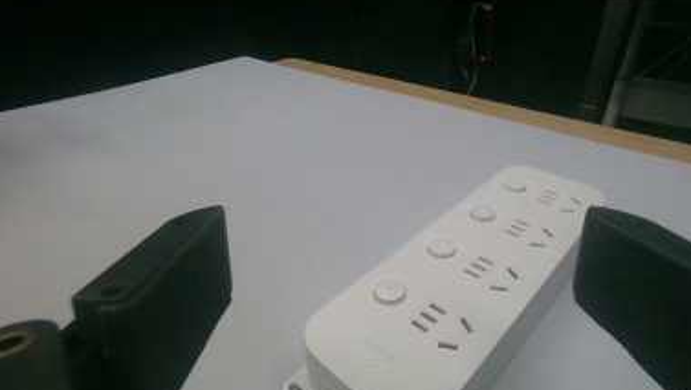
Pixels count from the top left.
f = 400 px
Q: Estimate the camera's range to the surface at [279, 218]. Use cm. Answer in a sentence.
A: The image puts the surface at [279, 218] at a depth of 29.5 cm.
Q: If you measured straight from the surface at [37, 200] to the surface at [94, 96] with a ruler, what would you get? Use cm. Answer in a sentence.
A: Measured point to point, the surface at [37, 200] and the surface at [94, 96] are 30.8 cm apart.
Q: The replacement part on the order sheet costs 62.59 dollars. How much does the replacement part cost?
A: 62.59 dollars
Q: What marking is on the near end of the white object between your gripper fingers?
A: A faint, raised-looking logo
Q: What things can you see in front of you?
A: I can see a white power strip on a pale tabletop, my dark gripper fingers, and a cable in the dark background.
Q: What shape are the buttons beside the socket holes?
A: Round
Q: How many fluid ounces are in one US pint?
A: There are 16 US fluid ounces in one US pint.
